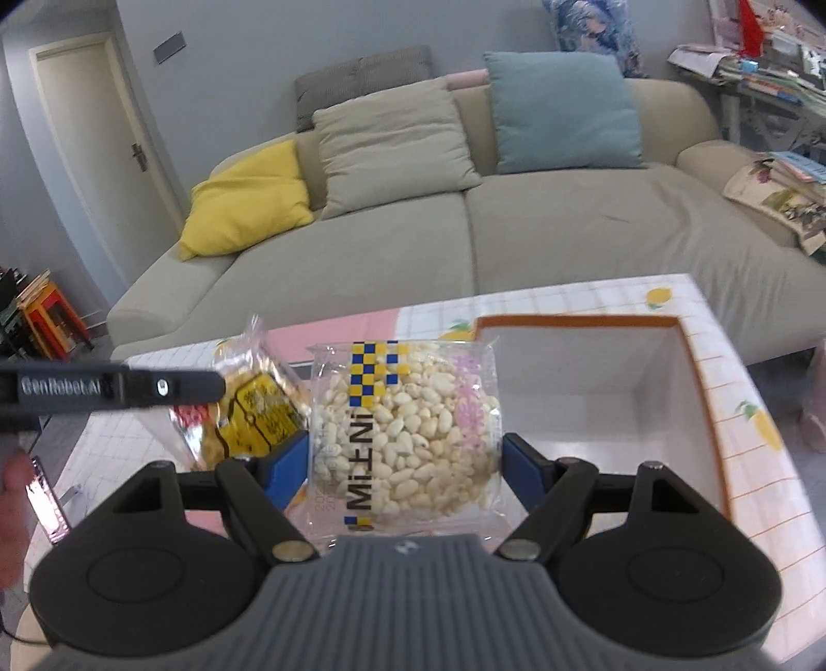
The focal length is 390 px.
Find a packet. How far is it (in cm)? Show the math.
Position in the image: (406, 434)
Edges: (311, 445), (501, 434)
Apparent size = sqrt((501 - 311)^2 + (445 - 434)^2) = 190 px
Real size: about 6.8 cm
Distance from the camera = focal length * real size / apparent size = 390 * 6.8 / 190 = 14.0 cm
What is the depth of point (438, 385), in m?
0.144
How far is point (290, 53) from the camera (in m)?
1.092
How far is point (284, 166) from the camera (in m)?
1.120
